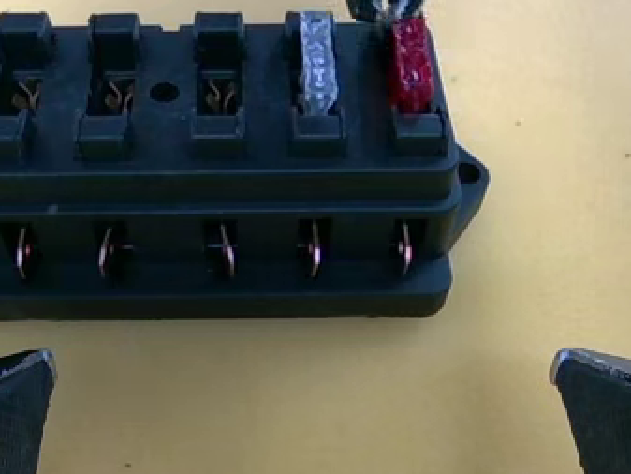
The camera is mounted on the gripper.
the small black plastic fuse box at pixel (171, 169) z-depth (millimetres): 114
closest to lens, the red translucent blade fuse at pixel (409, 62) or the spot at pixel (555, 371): spot at pixel (555, 371)
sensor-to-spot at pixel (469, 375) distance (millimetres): 123
